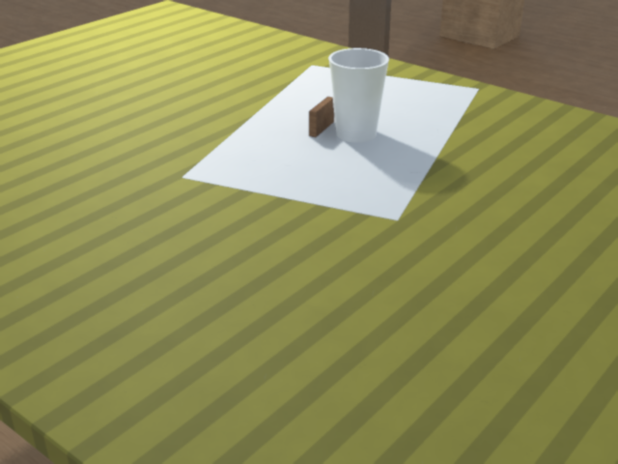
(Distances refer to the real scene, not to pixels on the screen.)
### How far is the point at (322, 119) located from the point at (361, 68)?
111 mm

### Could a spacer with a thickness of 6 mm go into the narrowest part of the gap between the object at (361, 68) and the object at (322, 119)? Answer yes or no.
Yes

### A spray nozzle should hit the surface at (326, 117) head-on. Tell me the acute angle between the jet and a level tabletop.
0 degrees

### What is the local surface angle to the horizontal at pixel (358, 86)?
84 degrees

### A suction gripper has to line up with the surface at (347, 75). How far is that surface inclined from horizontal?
84 degrees

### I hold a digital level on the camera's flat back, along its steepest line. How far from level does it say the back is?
59 degrees

